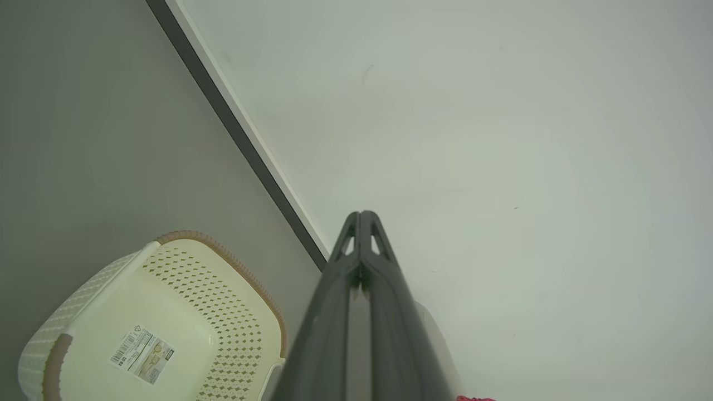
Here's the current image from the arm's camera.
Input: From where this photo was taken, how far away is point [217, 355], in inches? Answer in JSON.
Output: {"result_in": 17.6}
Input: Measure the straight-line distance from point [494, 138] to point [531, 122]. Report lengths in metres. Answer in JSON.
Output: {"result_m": 0.068}
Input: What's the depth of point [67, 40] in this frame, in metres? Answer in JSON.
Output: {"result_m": 0.356}
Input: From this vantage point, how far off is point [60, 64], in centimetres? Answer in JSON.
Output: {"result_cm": 35.2}
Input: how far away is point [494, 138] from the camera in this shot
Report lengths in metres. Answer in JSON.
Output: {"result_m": 0.528}
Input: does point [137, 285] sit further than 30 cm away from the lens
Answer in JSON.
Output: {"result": true}
